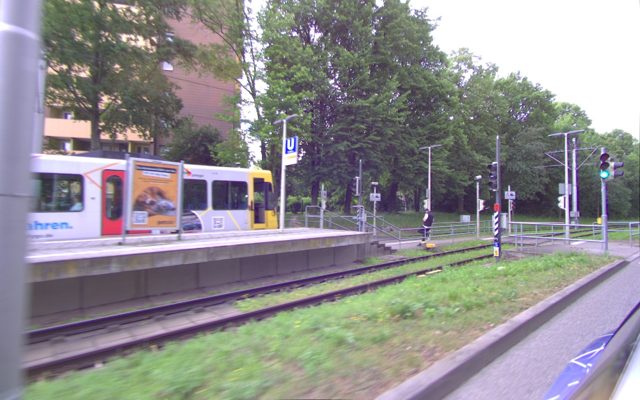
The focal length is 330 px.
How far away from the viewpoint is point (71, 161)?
33.2ft

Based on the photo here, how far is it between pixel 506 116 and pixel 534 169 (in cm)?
623

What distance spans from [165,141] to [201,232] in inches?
774

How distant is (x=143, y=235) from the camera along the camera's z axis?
34.1 ft

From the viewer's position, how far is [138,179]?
349 inches

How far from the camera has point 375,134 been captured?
24055 millimetres

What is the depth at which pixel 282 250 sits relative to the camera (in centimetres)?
923

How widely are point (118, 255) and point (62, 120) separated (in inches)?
1249

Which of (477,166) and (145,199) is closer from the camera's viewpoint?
(145,199)

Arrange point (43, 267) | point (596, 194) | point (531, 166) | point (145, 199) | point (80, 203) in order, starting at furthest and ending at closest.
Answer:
point (596, 194)
point (531, 166)
point (80, 203)
point (145, 199)
point (43, 267)

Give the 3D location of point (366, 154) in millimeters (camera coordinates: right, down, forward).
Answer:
(3664, -2869, 23670)

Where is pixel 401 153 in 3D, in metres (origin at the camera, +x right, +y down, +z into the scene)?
(7.60, -3.61, 29.28)

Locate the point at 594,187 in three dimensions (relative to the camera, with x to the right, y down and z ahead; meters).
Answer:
(39.59, -1.25, 46.91)

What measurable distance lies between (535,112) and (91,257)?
43722mm

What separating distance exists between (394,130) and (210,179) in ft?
47.5

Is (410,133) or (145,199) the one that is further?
(410,133)

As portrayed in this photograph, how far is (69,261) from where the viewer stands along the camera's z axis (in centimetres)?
606

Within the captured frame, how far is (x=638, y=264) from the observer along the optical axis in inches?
317

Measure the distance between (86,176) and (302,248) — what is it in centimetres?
711

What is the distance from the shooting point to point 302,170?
2890 centimetres

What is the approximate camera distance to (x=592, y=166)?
38.1m

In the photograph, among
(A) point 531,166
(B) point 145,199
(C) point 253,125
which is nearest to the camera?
(B) point 145,199

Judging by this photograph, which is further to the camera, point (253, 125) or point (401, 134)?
point (401, 134)
